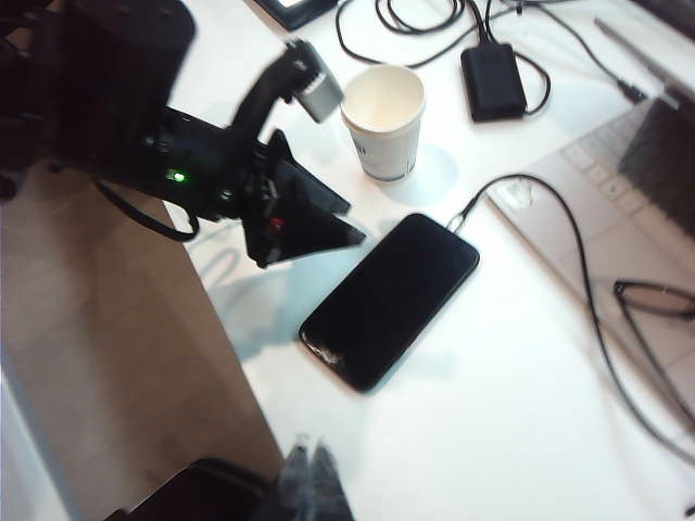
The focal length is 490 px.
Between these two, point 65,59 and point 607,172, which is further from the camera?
point 607,172

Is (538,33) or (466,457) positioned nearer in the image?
(466,457)

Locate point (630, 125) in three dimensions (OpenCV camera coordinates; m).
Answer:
(0.265, -0.128, 0.475)

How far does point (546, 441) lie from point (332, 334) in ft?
0.60

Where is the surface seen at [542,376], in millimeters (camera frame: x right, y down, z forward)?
(148, 92, 388)

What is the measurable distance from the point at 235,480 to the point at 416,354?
2.616 ft

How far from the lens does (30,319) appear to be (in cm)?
135.1

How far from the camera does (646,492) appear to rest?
34.3cm

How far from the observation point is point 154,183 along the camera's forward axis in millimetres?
301

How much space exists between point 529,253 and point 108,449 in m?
1.13

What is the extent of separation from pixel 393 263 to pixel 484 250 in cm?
8.3

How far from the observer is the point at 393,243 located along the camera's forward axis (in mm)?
448

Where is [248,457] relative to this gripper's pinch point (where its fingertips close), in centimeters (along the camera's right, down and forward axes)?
(-22.8, 40.9, 101.6)

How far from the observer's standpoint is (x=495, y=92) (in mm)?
498

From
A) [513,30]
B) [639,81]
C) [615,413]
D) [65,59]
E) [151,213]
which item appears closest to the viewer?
[65,59]

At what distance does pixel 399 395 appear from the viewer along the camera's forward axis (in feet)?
1.30

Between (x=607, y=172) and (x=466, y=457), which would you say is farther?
(x=607, y=172)

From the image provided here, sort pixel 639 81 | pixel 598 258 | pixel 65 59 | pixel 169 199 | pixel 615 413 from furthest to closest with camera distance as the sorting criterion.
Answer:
pixel 639 81 → pixel 598 258 → pixel 615 413 → pixel 169 199 → pixel 65 59

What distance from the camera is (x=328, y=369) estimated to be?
1.355ft

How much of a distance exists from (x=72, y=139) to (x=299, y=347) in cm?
23.5

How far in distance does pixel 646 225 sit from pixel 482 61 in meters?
0.23

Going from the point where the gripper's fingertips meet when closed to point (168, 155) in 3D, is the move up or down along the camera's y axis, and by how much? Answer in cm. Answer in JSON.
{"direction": "up", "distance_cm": 9.9}

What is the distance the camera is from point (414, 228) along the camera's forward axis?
0.45 meters

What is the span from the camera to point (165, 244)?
1.40 metres

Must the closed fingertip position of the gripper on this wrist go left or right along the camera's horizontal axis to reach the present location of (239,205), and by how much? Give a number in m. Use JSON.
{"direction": "left", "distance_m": 0.064}

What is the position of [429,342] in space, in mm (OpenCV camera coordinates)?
(63, 70, 412)

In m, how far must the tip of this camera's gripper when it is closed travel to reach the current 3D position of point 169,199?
0.25
